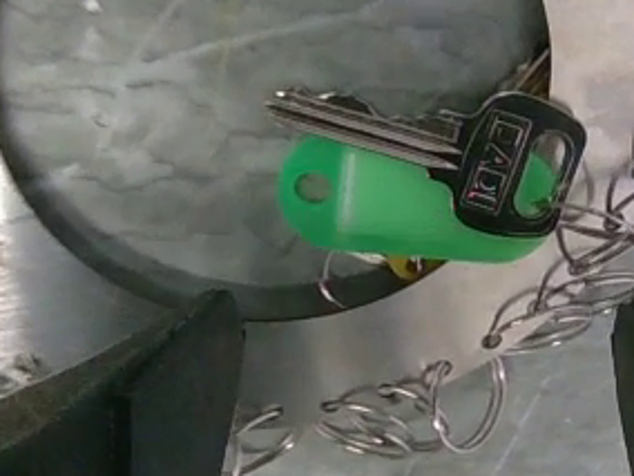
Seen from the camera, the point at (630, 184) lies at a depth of 6.4 inches.
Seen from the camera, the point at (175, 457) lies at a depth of 4.7 inches.
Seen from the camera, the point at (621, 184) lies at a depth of 6.3 inches.
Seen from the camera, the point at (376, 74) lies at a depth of 5.7 inches.
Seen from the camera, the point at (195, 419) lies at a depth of 5.1 inches.
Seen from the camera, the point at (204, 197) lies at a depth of 6.0 inches.
